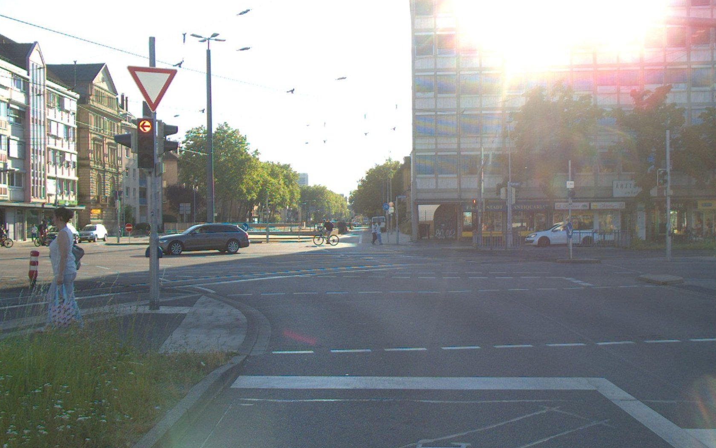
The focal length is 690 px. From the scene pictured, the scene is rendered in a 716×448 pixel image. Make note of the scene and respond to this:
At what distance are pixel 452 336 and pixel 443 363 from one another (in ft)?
5.85

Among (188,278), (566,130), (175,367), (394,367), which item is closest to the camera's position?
(175,367)

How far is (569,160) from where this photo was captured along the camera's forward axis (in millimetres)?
51933

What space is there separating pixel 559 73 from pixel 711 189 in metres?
14.6

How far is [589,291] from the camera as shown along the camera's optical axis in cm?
1498

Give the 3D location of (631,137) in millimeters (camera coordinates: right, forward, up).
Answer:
(20201, 50183, 6049)

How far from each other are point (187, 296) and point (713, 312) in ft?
32.5

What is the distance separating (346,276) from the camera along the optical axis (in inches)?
755

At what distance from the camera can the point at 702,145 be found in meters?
46.1

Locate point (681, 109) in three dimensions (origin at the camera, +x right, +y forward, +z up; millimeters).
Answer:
(22462, 47002, 7573)

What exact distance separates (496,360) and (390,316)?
11.8 feet

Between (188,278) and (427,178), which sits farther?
(427,178)

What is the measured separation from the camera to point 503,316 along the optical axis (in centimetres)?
1125

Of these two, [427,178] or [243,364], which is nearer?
[243,364]

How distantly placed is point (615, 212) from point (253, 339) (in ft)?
164

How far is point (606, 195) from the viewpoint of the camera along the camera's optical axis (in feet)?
177

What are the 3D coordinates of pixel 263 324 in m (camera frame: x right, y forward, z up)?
(-1.42, 10.32, -1.43)

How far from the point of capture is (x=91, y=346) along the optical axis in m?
5.75

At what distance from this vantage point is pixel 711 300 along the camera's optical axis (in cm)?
1315

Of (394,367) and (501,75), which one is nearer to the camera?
(394,367)

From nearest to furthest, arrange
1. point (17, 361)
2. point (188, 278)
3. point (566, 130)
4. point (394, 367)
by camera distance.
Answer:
1. point (17, 361)
2. point (394, 367)
3. point (188, 278)
4. point (566, 130)

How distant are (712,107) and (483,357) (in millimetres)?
48352

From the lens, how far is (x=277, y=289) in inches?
614
